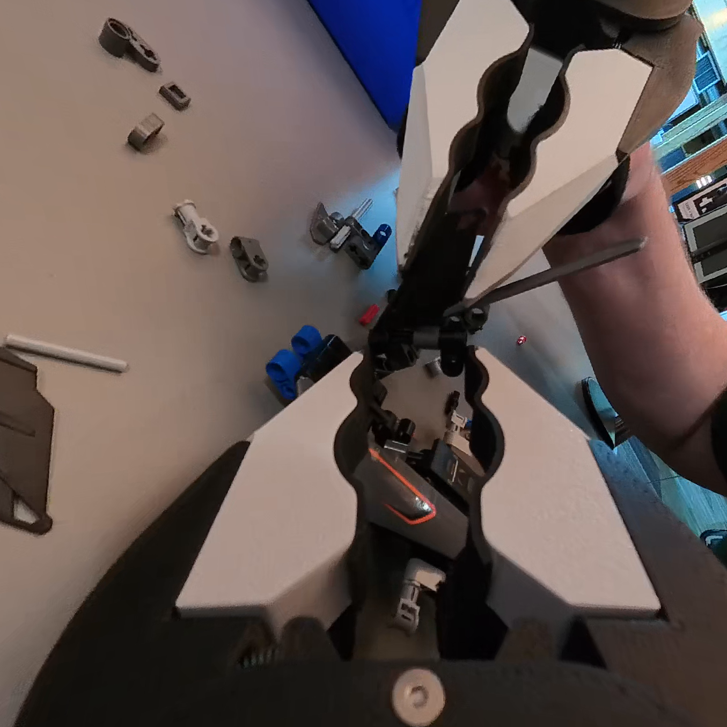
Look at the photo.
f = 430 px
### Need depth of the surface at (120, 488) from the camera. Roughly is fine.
11 centimeters.

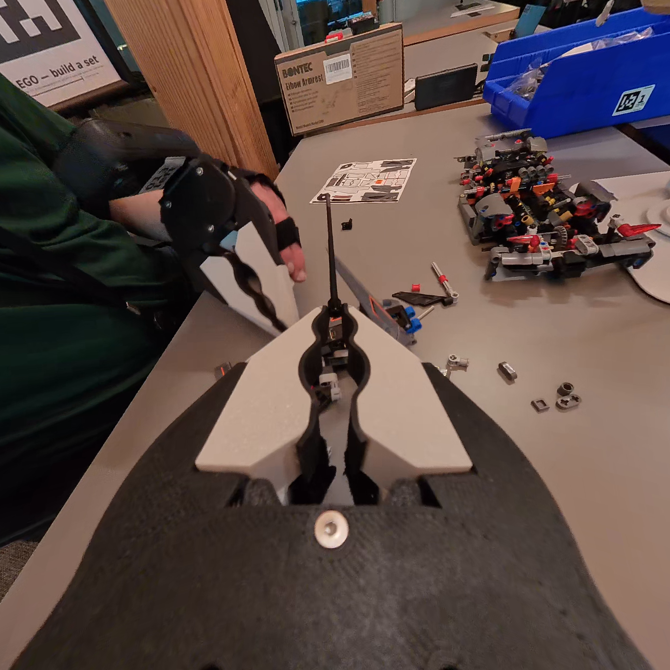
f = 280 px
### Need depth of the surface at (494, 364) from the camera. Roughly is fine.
23 centimeters.

